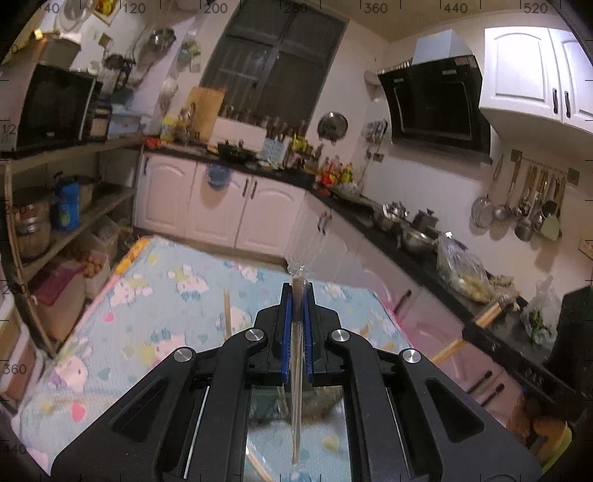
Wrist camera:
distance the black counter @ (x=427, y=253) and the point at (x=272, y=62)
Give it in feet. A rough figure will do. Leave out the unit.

7

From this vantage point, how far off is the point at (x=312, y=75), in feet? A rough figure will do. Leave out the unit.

6

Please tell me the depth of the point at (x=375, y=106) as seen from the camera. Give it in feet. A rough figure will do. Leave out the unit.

6

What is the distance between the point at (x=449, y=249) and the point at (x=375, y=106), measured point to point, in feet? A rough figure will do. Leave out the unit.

6

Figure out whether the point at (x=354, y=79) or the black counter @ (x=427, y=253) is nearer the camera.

black counter @ (x=427, y=253)

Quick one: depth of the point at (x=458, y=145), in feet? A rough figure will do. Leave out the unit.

3

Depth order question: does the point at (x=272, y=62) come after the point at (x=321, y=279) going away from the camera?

yep

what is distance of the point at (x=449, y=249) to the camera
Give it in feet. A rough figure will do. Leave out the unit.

2

